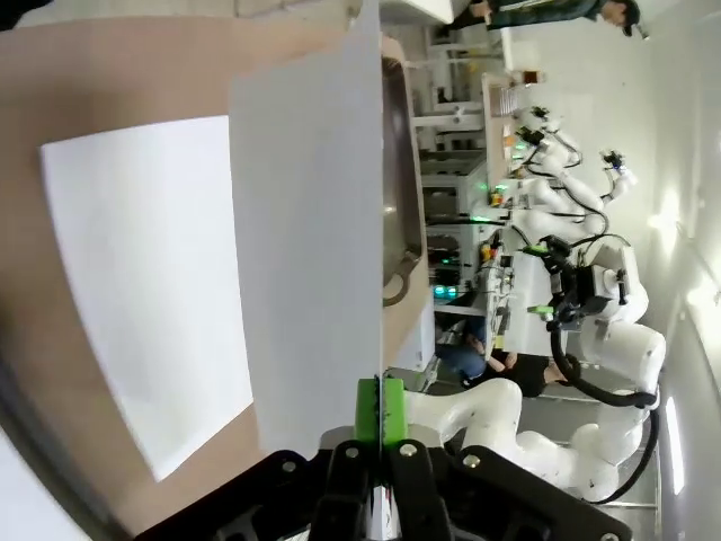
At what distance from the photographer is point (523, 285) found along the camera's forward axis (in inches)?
92.94

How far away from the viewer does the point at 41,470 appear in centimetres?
20.1

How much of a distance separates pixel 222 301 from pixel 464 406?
65.4 centimetres

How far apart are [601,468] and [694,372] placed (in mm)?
2677

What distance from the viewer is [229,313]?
0.39m

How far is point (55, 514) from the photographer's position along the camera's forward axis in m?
0.21

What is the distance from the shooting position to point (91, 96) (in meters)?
0.23

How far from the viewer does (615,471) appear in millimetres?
794

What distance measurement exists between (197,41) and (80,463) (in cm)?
37.5

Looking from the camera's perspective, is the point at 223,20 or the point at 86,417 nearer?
the point at 86,417

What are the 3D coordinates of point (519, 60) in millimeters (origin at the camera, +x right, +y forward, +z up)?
(1665, 3688, 2462)

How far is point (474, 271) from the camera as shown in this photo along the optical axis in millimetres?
2401

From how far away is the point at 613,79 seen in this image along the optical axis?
3564 mm

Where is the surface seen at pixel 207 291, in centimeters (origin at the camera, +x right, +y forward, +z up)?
(-14.7, 36.0, -0.2)

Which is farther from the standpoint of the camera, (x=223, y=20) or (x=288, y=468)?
(x=223, y=20)

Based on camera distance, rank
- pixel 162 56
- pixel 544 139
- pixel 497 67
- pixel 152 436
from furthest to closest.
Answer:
pixel 497 67
pixel 544 139
pixel 152 436
pixel 162 56

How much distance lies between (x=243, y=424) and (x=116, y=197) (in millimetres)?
273

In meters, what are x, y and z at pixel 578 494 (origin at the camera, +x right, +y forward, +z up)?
(0.532, 0.828, -0.513)

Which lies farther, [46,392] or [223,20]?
[223,20]

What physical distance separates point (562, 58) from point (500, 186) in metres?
2.63

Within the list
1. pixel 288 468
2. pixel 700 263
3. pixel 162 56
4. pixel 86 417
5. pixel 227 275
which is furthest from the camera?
pixel 700 263

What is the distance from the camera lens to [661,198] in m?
3.54

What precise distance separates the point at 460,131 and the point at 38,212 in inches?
154.34
